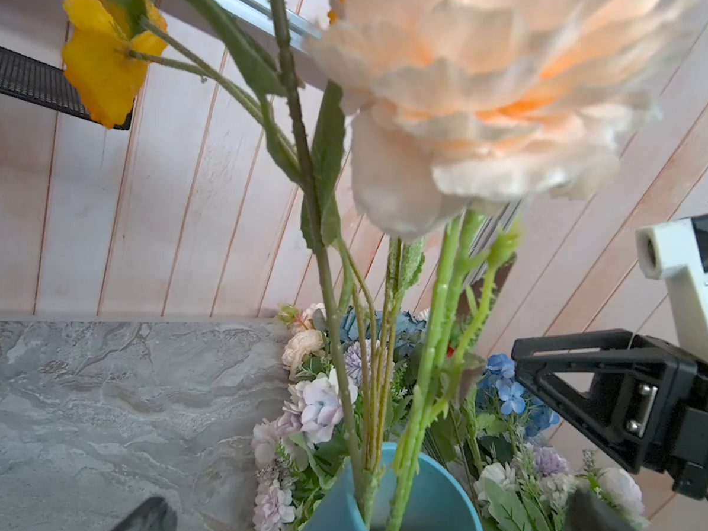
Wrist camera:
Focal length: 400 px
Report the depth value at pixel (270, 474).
14.6 inches

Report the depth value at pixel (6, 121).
15.7 inches

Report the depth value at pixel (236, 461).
16.1 inches

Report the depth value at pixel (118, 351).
18.4 inches

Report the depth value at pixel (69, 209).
18.1 inches

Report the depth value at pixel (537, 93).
2.9 inches

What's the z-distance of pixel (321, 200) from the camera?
4.9 inches

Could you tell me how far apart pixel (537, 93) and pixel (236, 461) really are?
16.9 inches

